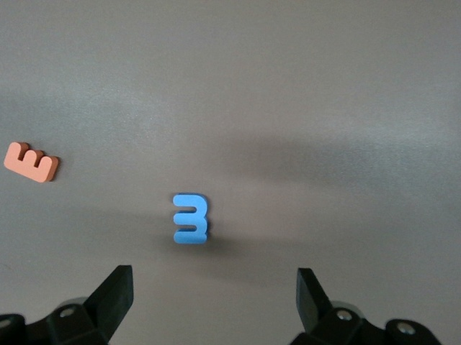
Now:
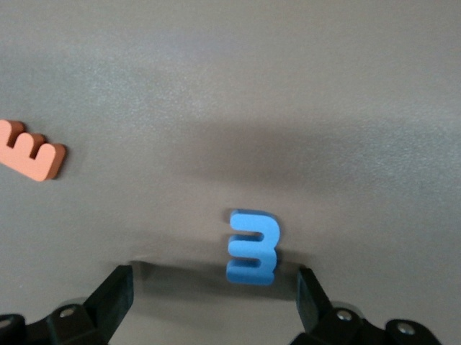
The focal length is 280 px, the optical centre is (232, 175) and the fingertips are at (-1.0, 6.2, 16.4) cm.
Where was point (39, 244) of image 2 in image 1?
[42, 228]
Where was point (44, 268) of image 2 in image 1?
[46, 246]
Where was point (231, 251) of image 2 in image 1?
[175, 221]
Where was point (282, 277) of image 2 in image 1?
[213, 238]
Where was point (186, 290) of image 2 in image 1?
[147, 253]
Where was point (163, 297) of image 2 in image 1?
[131, 260]
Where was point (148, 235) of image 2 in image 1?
[119, 215]
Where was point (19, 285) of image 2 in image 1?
[28, 260]
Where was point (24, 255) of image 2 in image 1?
[31, 237]
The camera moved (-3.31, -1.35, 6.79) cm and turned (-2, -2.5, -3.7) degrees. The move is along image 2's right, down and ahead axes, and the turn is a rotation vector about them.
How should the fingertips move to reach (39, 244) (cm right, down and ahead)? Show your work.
Same point in image 1: (42, 228)
Lens distortion: small
Corrected for the turn = (42, 228) rotated by (2, 2.5, 3.7) degrees = (58, 205)
Shift in y = 205 - 244 = -39 px
Pixels from centre = 205 - 175 = 30 px
Depth = (focal length × move down - pixels from centre × move ahead) / shift = (280 × (-1.35) - 30 × 6.79) / (-39) = (-378 - 203.7) / (-39) = -581.7 / (-39) = 14.9 cm
Right of the camera = (x - centre x) × depth / focal length = (39 - 232) × 14.9 / 280 = -10.3 cm
Down from the camera = (y - centre y) × depth / focal length = (244 - 175) × 14.9 / 280 = 3.7 cm
Offset = (right, down, depth) - fingertips = (-10.3, 3.7, 14.9) - (-1.0, 6.2, 16.4) = (-9.3, -2.5, -1.5) cm
Would the fingertips close on that exact spot? no
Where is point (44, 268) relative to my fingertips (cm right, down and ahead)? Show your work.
Same point in image 1: (46, 246)
Lens distortion: small
Corrected for the turn = (46, 246) rotated by (2, 2.5, 3.7) degrees = (61, 223)
Shift in y = 223 - 268 = -45 px
Pixels from centre = 223 - 175 = 48 px
Depth = (focal length × move down - pixels from centre × move ahead) / shift = (280 × (-1.35) - 48 × 6.79) / (-45) = (-378 - 325.92) / (-45) = -703.92 / (-45) = 15.6 cm
Right of the camera ≈ -10.6 cm
Down from the camera ≈ 5.3 cm
Offset = (right, down, depth) - fingertips = (-10.6, 5.3, 15.6) - (-1.0, 6.2, 16.4) = (-9.6, -0.9, -0.8) cm
Would the fingertips close on that exact spot? no
